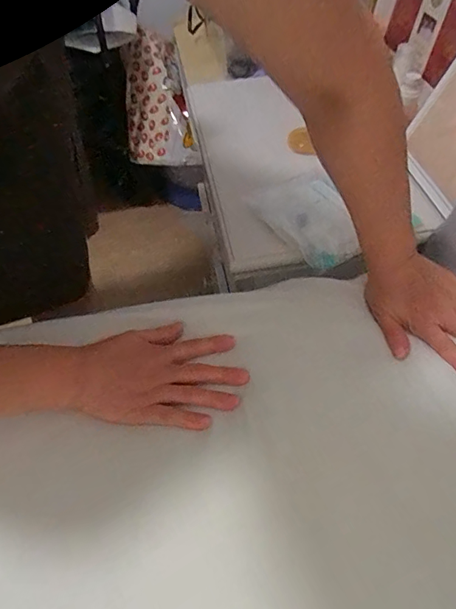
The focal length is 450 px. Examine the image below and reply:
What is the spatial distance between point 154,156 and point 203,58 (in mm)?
271

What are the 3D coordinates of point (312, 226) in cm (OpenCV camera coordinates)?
(10.3, -9.5, 55.2)

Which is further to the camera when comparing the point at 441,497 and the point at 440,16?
the point at 440,16

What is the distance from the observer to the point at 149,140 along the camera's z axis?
1.156 metres

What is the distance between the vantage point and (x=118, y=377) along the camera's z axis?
41.8 centimetres

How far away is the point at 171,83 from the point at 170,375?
0.955 metres

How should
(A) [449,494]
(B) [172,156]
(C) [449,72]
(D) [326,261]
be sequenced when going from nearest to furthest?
(A) [449,494]
(D) [326,261]
(C) [449,72]
(B) [172,156]

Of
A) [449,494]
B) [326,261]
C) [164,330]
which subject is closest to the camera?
[449,494]

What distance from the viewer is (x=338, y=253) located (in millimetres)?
528

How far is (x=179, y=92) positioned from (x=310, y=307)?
0.875 m

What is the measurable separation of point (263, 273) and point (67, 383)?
26.3 centimetres

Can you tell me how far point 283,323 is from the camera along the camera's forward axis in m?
0.480

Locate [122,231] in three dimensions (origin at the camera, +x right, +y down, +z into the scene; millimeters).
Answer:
(-289, -199, 1236)

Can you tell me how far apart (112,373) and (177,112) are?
89.9 centimetres

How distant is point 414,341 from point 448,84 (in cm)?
36.6

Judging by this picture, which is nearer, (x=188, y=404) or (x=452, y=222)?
(x=188, y=404)

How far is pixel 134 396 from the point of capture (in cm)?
41.4

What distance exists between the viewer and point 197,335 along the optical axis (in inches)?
18.72

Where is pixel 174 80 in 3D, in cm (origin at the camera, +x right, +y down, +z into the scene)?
(-13.7, -57.0, 115.0)

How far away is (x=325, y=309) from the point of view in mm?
484

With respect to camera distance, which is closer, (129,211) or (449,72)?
(449,72)

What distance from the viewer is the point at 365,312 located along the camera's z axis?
0.477 metres

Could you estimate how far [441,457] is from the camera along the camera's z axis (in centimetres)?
38.1
